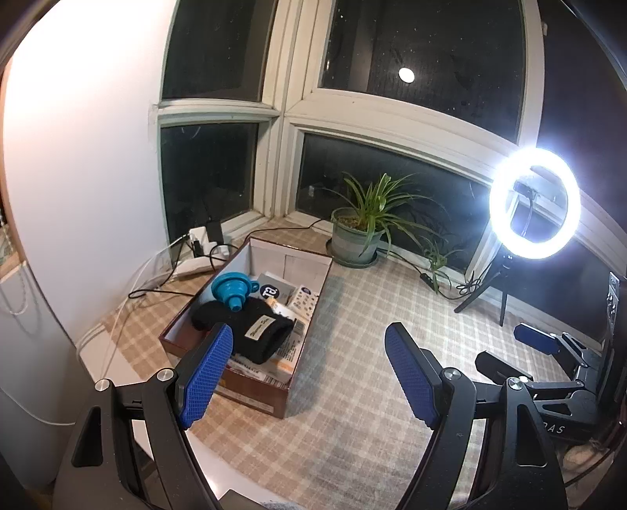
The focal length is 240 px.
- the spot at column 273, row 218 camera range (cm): 82
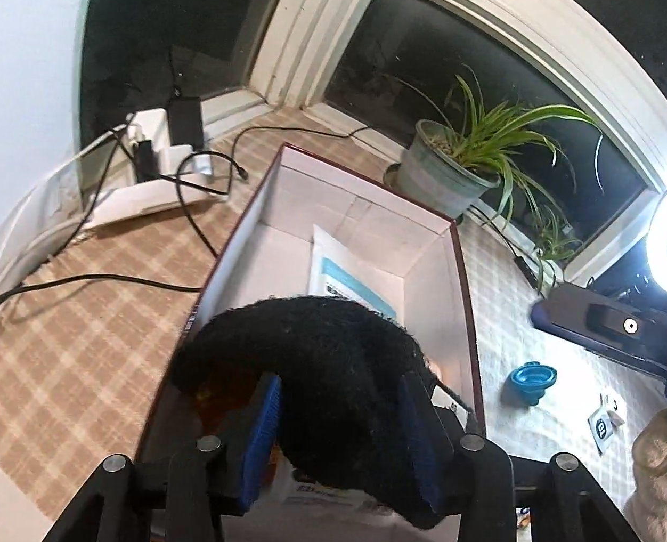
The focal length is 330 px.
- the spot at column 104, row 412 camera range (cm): 18
